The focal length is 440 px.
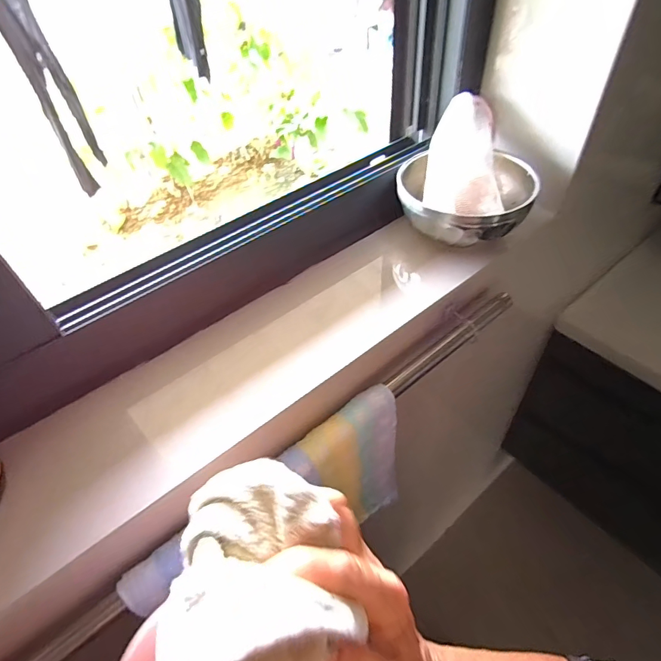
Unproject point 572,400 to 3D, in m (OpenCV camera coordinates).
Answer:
(0.467, 0.135, 0.841)

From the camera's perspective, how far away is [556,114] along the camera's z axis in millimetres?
428

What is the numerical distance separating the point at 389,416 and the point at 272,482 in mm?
190

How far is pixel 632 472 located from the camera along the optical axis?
0.81 m

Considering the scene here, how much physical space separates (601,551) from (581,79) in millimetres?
976

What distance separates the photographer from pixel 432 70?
486 millimetres

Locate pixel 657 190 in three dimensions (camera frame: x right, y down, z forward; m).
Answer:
(0.502, -0.215, 0.670)

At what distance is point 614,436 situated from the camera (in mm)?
802

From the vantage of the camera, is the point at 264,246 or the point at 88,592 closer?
the point at 88,592

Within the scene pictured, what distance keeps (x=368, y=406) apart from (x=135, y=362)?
220 millimetres

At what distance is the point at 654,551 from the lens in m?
0.84

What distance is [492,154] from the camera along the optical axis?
45.9 centimetres

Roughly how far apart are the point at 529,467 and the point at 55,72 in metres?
2.31

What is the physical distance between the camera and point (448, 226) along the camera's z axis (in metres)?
0.41

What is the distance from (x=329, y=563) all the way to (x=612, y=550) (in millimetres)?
1026

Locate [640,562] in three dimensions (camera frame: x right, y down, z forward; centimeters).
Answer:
(64.5, 48.3, 90.6)

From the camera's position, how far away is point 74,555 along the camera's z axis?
288 millimetres

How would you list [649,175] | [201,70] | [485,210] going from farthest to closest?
[201,70] > [649,175] > [485,210]

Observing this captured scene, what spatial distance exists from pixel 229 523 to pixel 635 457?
0.84 meters

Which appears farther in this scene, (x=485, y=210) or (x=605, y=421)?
(x=605, y=421)

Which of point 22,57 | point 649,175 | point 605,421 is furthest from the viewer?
point 22,57

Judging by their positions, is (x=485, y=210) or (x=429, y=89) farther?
(x=429, y=89)

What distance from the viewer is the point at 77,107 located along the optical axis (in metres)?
2.02
